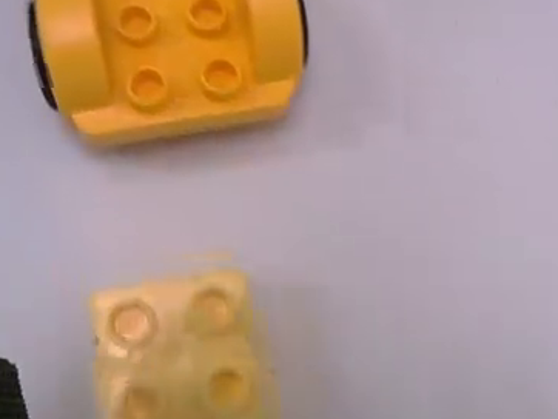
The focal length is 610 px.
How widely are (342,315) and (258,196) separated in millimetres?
36

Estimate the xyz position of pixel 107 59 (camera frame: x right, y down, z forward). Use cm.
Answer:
(-3.7, -3.2, 13.0)

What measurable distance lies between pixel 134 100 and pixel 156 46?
1.6 centimetres

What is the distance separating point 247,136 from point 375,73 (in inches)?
1.57

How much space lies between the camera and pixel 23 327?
0.460ft

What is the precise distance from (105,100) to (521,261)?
4.32 inches

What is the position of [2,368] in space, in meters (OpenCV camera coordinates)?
(-0.041, 0.024, 0.094)

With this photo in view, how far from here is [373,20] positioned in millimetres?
166

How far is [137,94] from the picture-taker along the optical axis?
5.21 inches

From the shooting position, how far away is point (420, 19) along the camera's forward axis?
16.8 cm

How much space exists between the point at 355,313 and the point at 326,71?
6.4 centimetres

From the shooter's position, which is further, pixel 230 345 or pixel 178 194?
pixel 178 194

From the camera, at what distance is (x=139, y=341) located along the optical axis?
0.12 m

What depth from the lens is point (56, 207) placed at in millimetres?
147

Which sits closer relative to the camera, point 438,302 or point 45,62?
point 45,62

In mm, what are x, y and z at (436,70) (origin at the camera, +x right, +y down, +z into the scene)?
(44, -39, 165)

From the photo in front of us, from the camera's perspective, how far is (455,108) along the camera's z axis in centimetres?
16.3

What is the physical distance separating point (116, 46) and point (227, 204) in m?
0.04

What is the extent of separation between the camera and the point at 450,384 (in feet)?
0.48

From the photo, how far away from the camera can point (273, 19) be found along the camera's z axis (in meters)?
0.13

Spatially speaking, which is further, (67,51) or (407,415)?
(407,415)
